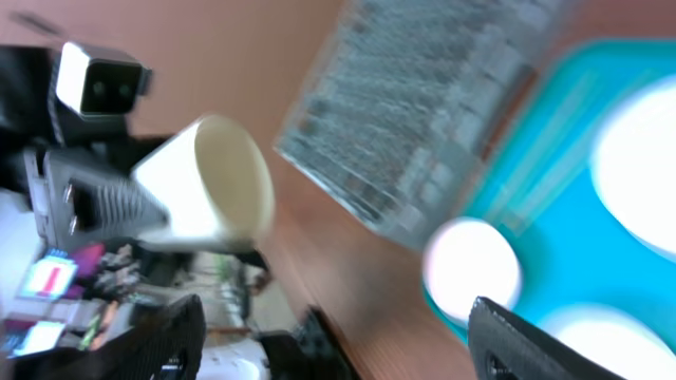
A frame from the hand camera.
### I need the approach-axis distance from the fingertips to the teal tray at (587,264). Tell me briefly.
Close to 22.9 cm.

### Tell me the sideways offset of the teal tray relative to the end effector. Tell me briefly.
Approximately 27.0 cm to the right.

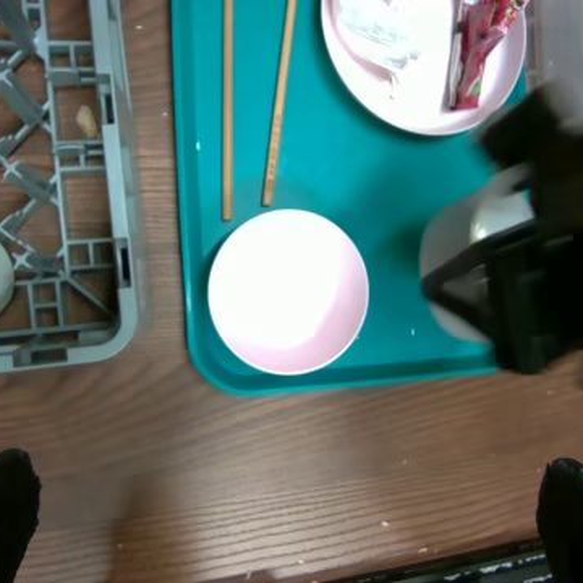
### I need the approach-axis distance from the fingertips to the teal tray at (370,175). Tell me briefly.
Close to 37.1 cm.

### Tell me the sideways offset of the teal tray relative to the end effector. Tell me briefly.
Approximately 6.7 cm to the right.

